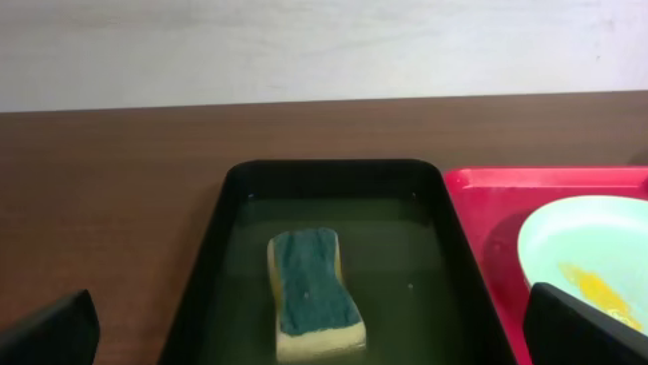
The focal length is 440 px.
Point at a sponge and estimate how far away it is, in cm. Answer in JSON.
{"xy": [319, 322], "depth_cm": 25.8}
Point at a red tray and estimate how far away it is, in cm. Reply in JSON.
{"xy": [497, 194], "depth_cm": 41.2}
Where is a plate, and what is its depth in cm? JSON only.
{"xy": [637, 256], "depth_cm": 33.2}
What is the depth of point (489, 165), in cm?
46.5
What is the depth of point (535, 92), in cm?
63.0
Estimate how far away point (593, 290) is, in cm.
30.5
